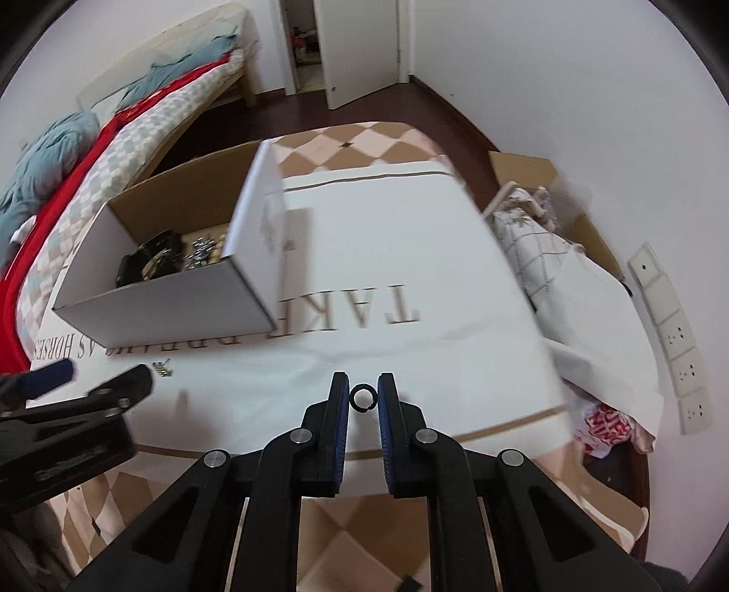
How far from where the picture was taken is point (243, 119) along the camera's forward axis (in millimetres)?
1449

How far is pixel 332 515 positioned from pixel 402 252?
174 millimetres

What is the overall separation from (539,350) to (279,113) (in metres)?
1.924

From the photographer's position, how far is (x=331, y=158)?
269 millimetres

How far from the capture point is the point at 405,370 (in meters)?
0.156

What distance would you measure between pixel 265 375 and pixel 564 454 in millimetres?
188

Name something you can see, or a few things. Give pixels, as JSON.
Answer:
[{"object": "small black ring", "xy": [363, 396]}]

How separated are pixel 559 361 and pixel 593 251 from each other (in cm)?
35.4

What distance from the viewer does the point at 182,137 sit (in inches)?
57.64

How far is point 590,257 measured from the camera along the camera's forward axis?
0.545 meters

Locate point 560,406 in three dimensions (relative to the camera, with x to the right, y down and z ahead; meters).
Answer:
(0.122, 0.060, 0.133)

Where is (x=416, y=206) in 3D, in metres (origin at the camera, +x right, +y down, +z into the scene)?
(0.046, -0.087, 0.222)

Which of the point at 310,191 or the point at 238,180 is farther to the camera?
the point at 310,191

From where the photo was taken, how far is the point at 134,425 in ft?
0.459

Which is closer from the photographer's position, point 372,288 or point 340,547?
point 340,547

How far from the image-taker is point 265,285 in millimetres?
153

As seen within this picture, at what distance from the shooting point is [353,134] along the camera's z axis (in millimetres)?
297

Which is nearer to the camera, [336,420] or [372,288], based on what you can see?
[336,420]
